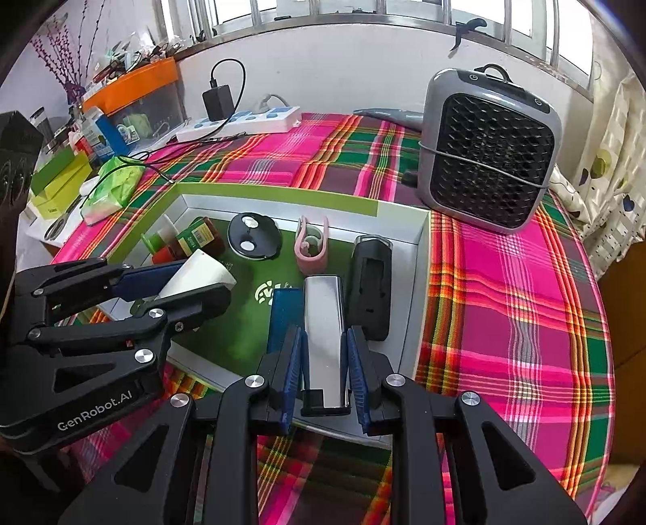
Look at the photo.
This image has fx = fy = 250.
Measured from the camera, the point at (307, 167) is 25.1 cm away.
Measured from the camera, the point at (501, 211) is 16.1 cm away.
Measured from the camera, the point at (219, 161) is 29.8 cm away.
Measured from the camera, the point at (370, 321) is 12.9 cm away.
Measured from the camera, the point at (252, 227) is 18.1 cm away.
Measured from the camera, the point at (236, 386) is 7.4 cm away.
